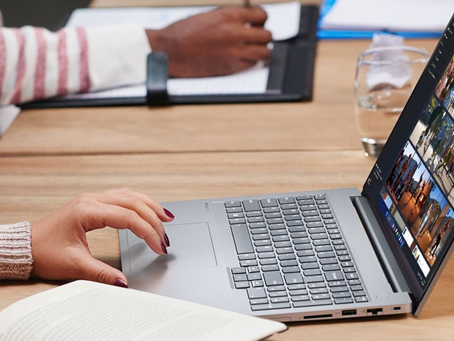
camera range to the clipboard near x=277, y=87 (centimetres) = 140.6
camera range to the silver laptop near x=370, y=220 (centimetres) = 107.7
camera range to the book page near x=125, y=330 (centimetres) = 92.2
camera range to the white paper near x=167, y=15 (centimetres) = 166.3
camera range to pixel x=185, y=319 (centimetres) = 93.5
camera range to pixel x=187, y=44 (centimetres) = 146.5
